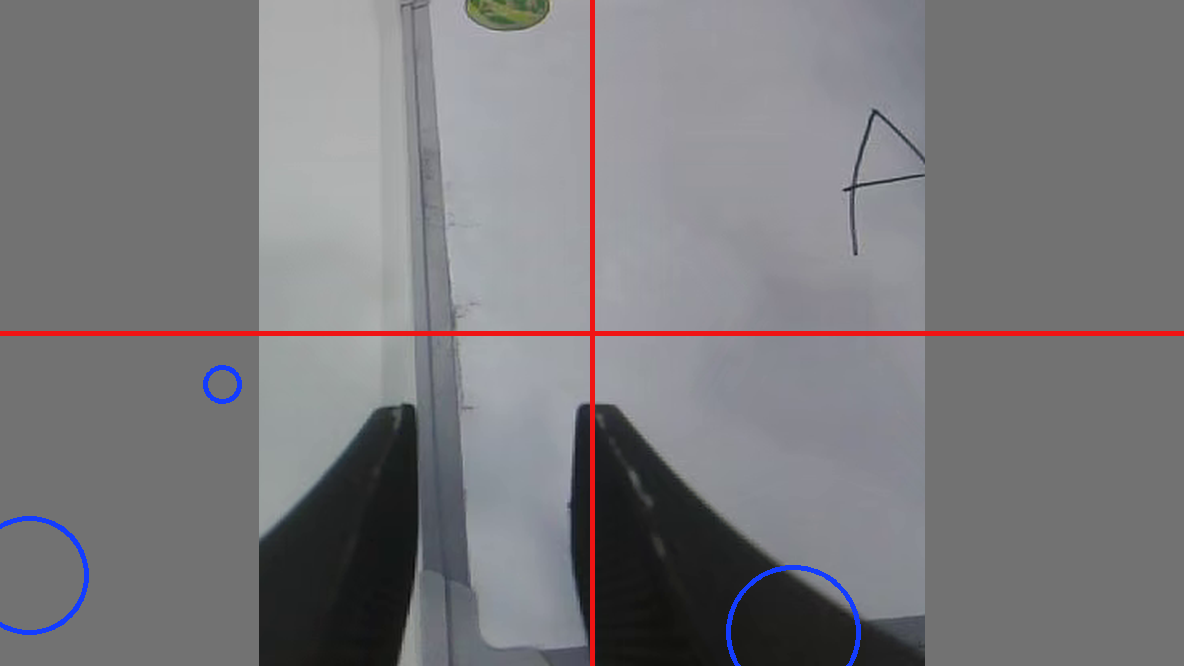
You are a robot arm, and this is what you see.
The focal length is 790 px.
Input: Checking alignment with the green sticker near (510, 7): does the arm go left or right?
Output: right
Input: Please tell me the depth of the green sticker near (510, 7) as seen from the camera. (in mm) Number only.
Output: 521
